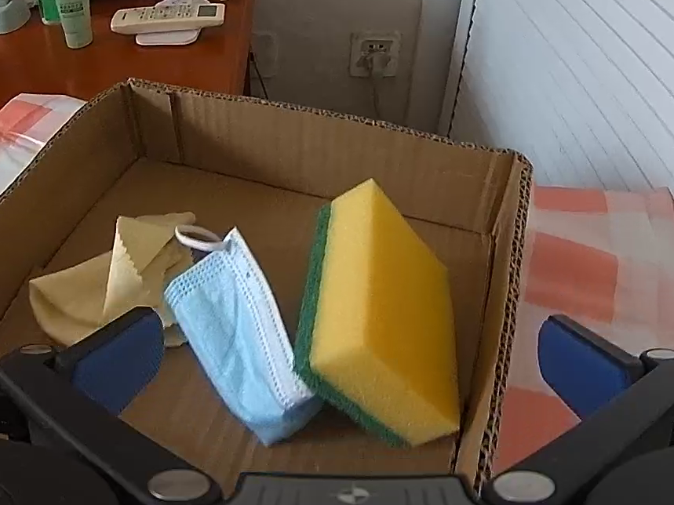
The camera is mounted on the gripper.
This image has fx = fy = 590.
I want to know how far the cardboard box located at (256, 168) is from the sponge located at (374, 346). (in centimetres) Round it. 19
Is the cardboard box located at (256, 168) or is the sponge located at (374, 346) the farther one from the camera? cardboard box
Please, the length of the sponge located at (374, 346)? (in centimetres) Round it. 11
